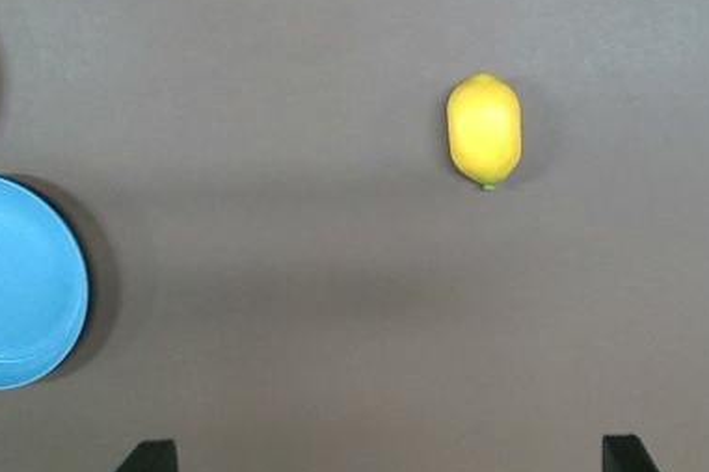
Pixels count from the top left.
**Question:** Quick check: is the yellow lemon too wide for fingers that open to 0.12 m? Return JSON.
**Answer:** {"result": false}

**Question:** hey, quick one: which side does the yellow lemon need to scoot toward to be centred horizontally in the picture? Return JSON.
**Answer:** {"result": "left"}

